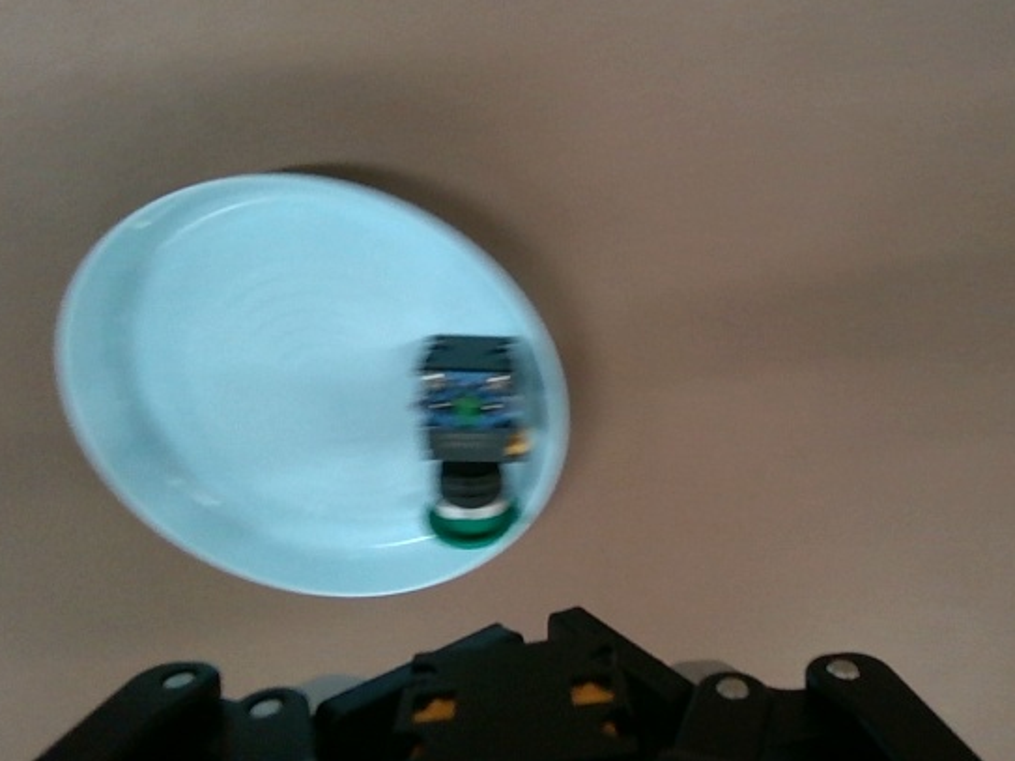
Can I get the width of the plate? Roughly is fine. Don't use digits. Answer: Nineteen centimetres
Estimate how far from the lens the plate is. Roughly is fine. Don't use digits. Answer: Twenty-seven centimetres
